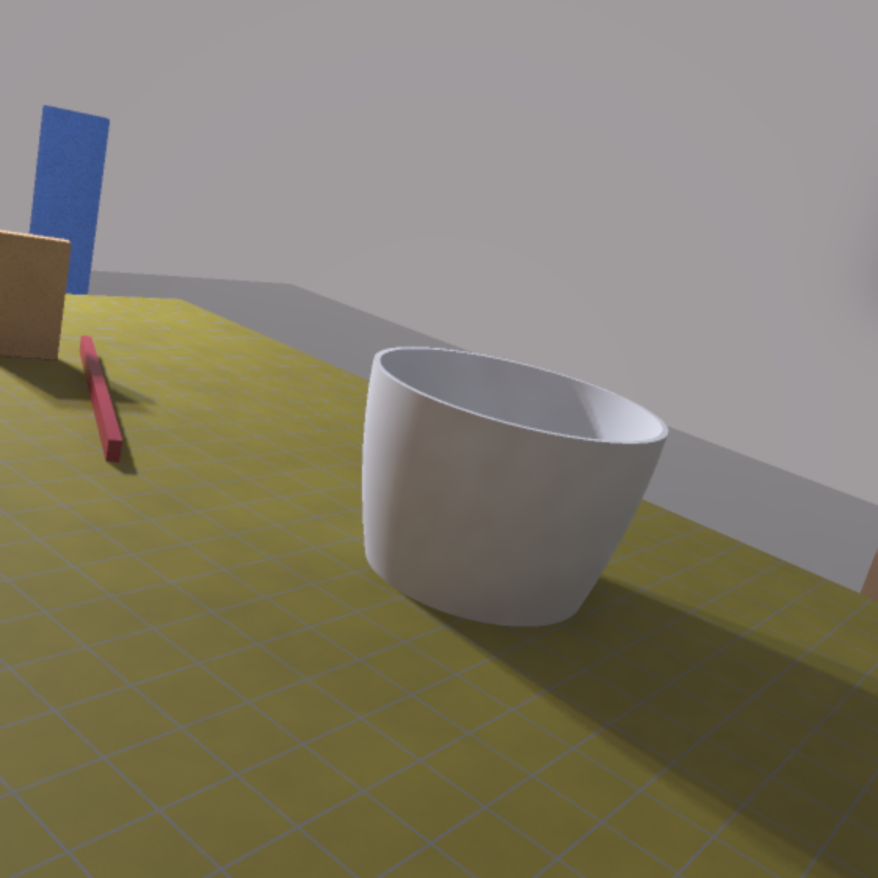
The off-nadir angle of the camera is 74°.
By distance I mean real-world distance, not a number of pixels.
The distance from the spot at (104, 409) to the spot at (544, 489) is 14.5 inches.
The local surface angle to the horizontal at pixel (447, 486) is 83°.
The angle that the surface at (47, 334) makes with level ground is 90°.
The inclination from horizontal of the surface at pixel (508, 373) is 88°.
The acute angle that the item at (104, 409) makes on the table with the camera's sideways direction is 67°.
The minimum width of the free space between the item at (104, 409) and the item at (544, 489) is 6.9 inches.
